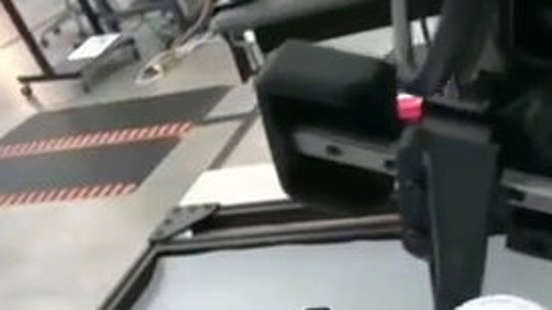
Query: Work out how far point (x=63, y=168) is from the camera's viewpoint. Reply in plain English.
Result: Measured from the camera, point (x=63, y=168) is 3.36 metres away.
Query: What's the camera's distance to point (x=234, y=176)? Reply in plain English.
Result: Point (x=234, y=176) is at a depth of 0.82 metres.
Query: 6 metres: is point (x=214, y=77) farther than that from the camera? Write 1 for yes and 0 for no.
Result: 0
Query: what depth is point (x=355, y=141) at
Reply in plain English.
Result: In this image, the depth of point (x=355, y=141) is roughly 0.21 metres.
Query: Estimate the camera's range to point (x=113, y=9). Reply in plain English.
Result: From the look of it, point (x=113, y=9) is 4.84 metres from the camera.
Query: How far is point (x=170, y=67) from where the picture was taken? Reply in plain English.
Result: From the viewpoint of this photo, point (x=170, y=67) is 4.14 metres away.
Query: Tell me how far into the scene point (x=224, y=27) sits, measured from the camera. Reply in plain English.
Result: The range from the camera to point (x=224, y=27) is 0.91 metres.
